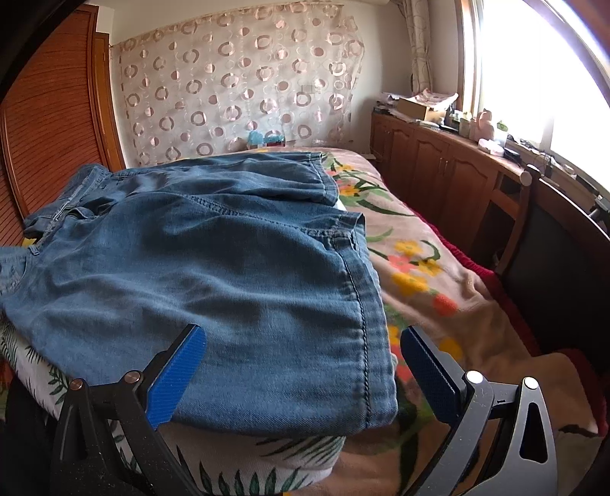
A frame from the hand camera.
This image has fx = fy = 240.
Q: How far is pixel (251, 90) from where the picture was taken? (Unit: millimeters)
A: Approx. 1535 millimeters
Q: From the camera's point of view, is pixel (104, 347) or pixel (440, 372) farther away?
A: Pixel (104, 347)
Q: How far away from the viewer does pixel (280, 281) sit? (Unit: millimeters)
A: Approx. 184 millimeters
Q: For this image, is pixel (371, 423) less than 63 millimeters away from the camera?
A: No
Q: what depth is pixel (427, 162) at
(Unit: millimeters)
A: Approx. 1165 millimeters
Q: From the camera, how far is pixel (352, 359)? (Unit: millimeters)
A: Approx. 134 millimeters
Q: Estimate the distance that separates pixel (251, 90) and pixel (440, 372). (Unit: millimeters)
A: Approx. 2112 millimeters
